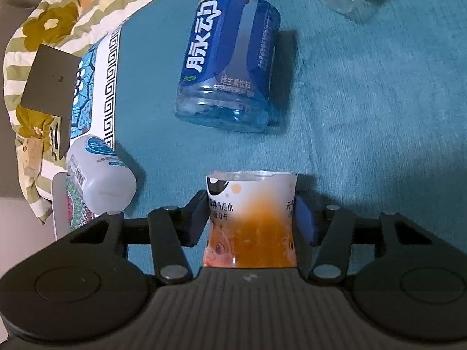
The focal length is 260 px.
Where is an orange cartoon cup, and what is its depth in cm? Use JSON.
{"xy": [252, 204], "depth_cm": 11.8}
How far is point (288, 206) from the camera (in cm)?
12.7
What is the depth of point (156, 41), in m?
0.273
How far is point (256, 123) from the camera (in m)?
0.172
